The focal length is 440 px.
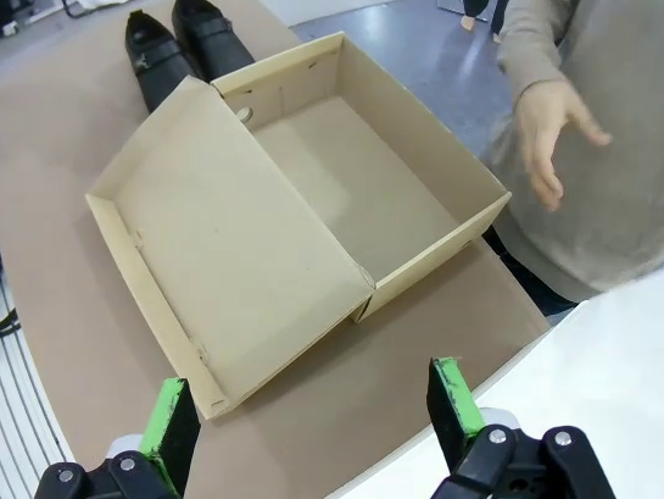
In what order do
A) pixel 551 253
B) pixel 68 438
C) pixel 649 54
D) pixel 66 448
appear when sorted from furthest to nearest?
pixel 551 253
pixel 66 448
pixel 68 438
pixel 649 54

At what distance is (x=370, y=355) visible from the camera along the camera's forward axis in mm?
504

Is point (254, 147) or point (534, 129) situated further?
point (254, 147)

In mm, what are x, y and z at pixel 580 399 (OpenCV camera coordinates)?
(270, 160, 406)

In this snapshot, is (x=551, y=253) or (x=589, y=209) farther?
(x=551, y=253)

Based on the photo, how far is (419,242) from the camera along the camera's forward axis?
1.891 feet

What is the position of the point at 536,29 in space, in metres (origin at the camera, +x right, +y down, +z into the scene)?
(0.249, -0.265, 0.450)

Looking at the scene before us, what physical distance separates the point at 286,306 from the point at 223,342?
9.0cm

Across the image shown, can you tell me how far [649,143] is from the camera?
1.330 feet

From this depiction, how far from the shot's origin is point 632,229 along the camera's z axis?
0.49m

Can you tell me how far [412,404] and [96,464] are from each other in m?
0.37

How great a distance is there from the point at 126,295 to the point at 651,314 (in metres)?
0.77

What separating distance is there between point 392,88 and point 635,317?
496 millimetres

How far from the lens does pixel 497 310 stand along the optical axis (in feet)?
1.79

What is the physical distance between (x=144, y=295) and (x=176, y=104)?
9.36 inches

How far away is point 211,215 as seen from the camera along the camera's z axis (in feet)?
1.59

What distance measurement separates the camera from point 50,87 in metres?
0.65

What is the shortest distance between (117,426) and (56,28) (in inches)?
101.55

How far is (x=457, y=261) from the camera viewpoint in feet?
1.88

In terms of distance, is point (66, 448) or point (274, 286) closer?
point (274, 286)

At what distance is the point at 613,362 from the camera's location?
0.42 m

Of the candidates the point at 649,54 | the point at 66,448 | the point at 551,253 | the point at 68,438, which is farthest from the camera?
the point at 551,253

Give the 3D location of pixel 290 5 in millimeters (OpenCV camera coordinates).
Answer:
(-226, -1388, 2248)
